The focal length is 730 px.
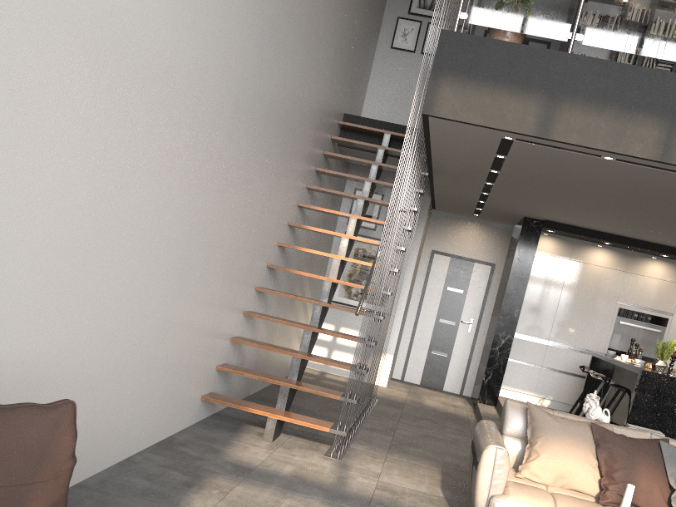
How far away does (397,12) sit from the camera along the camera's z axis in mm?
10261

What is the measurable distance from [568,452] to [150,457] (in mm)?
2638

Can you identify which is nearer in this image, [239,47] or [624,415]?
[239,47]

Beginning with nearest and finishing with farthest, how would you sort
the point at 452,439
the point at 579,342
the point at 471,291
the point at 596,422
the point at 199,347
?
the point at 596,422
the point at 199,347
the point at 452,439
the point at 579,342
the point at 471,291

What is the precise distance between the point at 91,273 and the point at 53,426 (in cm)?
172

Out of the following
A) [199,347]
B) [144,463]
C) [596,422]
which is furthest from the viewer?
[199,347]

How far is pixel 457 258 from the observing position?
36.5ft

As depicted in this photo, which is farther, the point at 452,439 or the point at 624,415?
the point at 624,415

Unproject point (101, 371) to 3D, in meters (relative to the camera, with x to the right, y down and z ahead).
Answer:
(-1.24, 0.61, 3.78)

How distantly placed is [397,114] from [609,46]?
4.91 m

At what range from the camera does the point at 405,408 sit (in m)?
8.53

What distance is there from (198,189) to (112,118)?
1.27m

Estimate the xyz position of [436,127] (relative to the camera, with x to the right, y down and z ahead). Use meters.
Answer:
(0.76, -0.96, 5.83)

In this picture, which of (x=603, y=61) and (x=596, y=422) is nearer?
(x=596, y=422)

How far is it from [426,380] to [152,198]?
7.75 meters

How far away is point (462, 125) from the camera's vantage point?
5.58 meters

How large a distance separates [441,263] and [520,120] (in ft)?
19.2

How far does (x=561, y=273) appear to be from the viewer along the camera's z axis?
987cm

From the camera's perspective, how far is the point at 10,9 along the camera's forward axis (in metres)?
2.62

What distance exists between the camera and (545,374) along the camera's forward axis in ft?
32.2

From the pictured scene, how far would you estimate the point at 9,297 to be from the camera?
287cm

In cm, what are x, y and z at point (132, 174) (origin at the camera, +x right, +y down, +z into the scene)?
(-103, -39, 374)

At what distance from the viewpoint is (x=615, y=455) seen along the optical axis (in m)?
4.42
